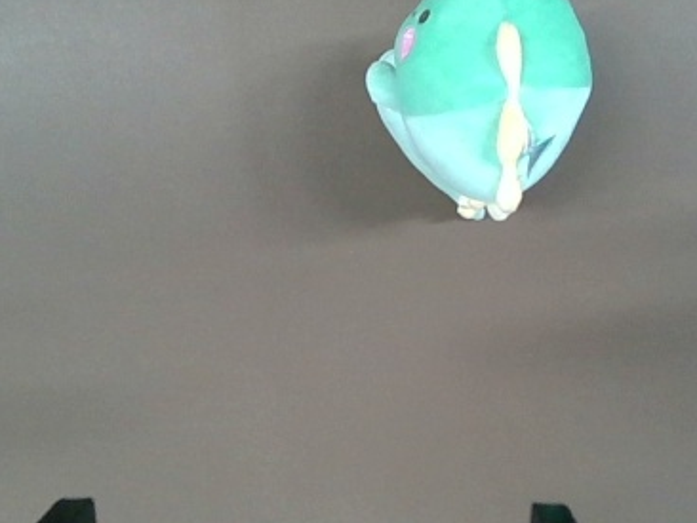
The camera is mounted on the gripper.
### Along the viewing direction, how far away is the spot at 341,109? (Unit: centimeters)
54.0 centimeters or so.

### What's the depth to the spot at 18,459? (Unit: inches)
24.0 inches from the camera.

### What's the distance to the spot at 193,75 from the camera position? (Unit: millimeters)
Approximately 537 millimeters.

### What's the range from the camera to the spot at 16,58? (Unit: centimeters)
53.8 centimeters from the camera.

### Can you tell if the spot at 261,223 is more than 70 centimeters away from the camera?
no

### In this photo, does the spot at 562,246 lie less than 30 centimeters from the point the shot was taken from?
no

